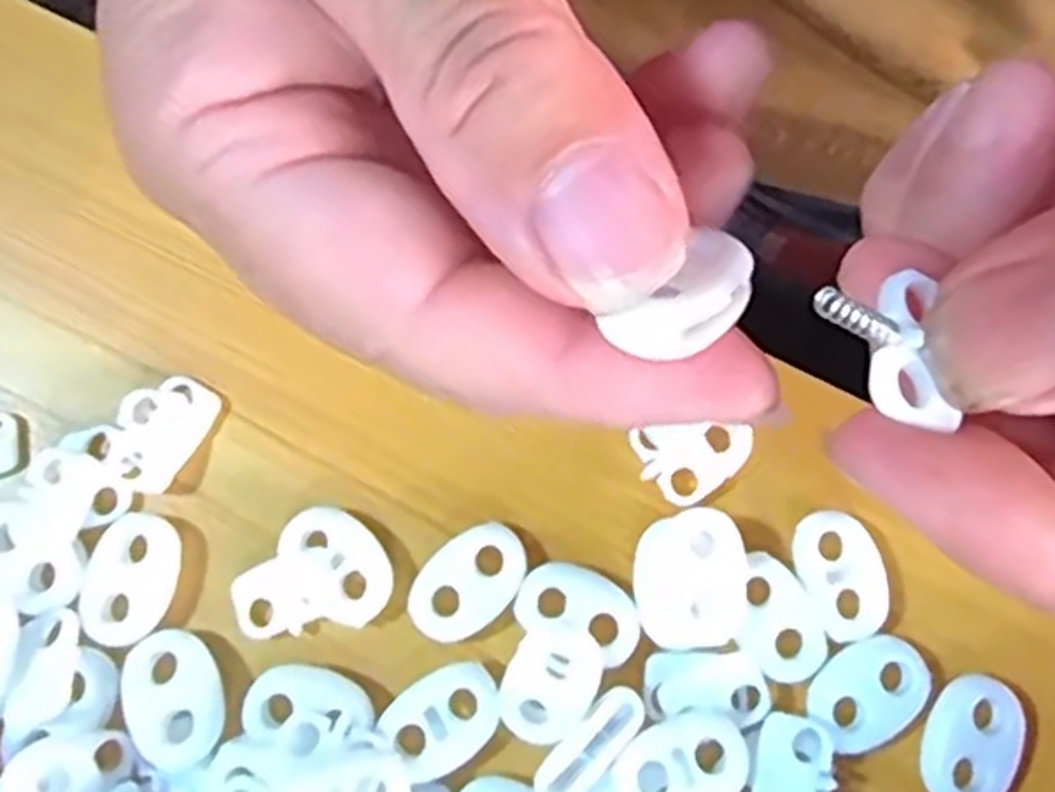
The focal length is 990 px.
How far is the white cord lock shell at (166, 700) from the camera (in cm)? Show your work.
Opposite edges: (172, 629), (172, 772)
Physical size ≈ 2.4 cm
Apparent size = 772 - 629 = 143 px
Distance from the camera = focal length × physical size / apparent size = 990 × 2.4 / 143 = 16.6 cm
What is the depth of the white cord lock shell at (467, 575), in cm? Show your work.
Opposite edges: (419, 630), (517, 534)
Physical size ≈ 2.5 cm
Apparent size = √((517 - 419)² + (630 - 534)²) = 137 px
Distance from the camera = focal length × physical size / apparent size = 990 × 2.5 / 137 = 18.1 cm
